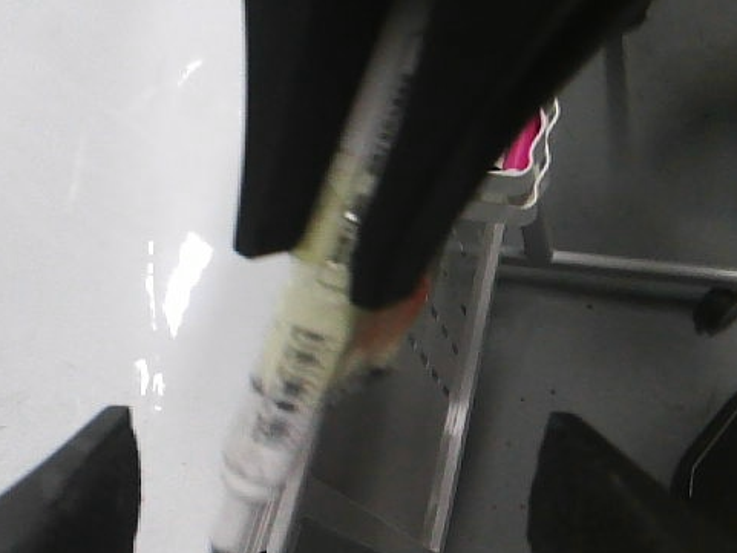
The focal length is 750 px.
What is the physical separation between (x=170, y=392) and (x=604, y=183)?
1.145 m

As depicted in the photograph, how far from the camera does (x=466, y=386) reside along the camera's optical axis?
0.737 meters

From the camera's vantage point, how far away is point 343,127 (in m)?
0.111

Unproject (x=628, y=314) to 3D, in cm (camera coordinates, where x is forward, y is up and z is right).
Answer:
(119.8, -5.9, 40.3)

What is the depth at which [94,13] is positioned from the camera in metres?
0.280

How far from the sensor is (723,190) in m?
1.240

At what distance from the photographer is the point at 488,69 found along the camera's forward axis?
96 millimetres

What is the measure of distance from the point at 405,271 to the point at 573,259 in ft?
3.629

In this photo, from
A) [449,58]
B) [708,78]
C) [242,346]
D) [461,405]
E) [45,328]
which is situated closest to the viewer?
[449,58]

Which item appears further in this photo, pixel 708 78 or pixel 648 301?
pixel 708 78

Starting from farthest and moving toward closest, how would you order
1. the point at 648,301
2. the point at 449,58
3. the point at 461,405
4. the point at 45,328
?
the point at 648,301
the point at 461,405
the point at 45,328
the point at 449,58

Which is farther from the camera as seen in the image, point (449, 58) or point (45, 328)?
point (45, 328)

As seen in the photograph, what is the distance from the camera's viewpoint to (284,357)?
0.428 ft

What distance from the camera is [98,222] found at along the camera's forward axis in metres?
0.265

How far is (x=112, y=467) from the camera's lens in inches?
4.01

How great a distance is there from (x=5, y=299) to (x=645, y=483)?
8.51 inches

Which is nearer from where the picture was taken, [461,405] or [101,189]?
[101,189]

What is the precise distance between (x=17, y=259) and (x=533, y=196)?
36.0 cm

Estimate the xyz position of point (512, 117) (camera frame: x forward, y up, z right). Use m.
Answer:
(0.111, 0.023, 0.021)

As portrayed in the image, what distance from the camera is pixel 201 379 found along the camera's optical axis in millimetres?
270

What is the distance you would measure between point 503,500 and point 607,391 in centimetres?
22.4

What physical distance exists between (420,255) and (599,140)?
1285 millimetres

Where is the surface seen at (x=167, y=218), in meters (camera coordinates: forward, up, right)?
(0.278, 0.022, -0.075)
